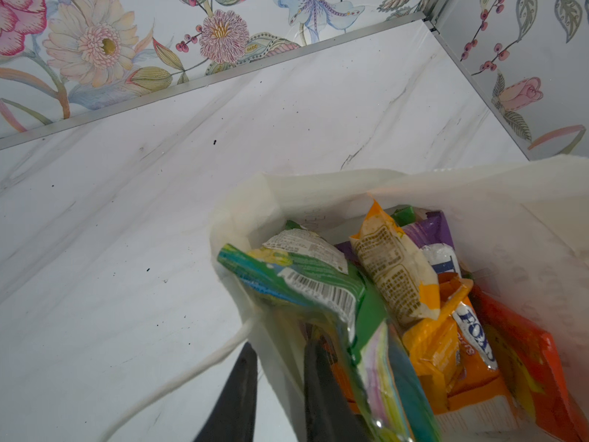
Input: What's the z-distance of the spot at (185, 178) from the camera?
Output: 37.6 cm
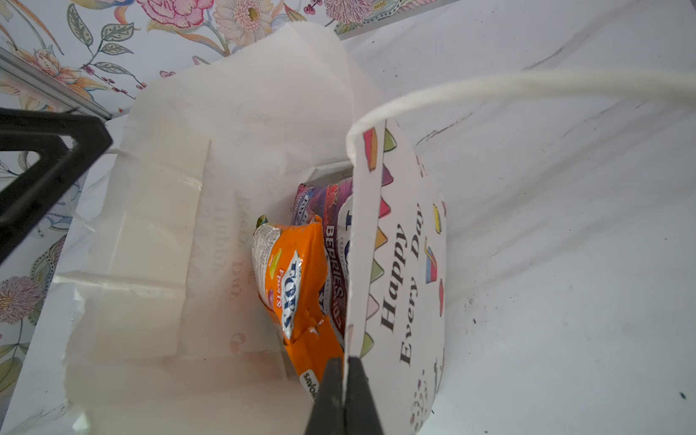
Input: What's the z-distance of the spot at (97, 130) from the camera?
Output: 14.8 cm
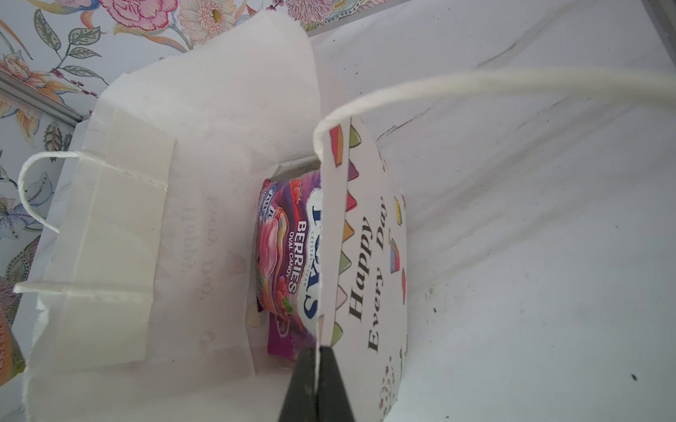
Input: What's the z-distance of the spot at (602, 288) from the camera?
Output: 28.3 cm
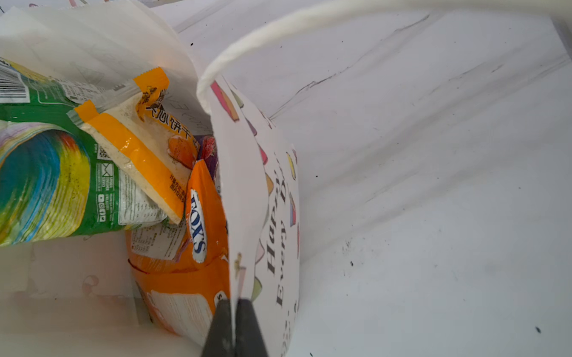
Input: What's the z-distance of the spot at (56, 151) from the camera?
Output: 14.2 cm
